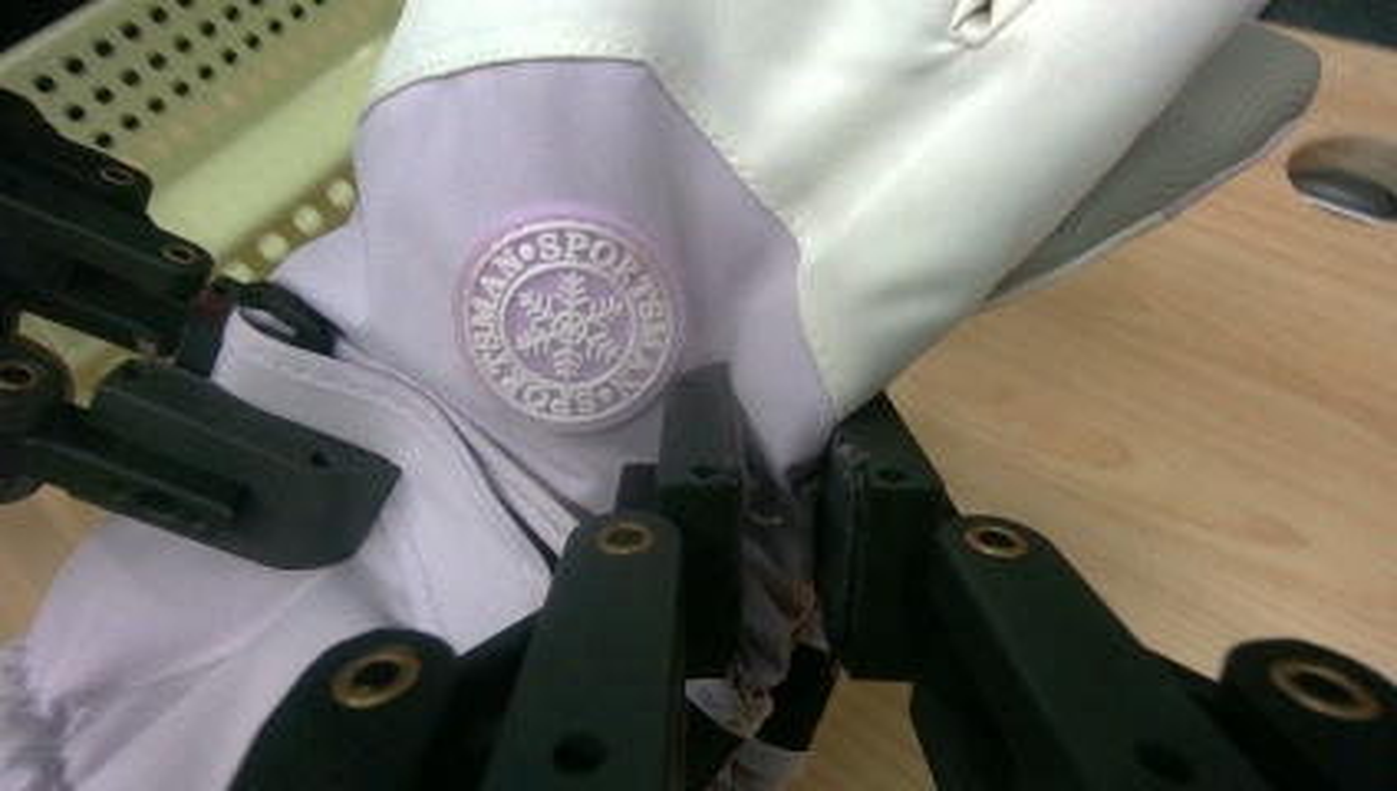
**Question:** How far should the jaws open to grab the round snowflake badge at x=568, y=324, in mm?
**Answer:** 25mm

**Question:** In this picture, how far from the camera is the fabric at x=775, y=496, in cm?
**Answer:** 9.3cm

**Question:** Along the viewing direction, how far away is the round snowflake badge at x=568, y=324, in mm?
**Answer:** 86mm

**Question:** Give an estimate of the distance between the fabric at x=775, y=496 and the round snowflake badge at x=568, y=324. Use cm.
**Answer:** 3.4cm

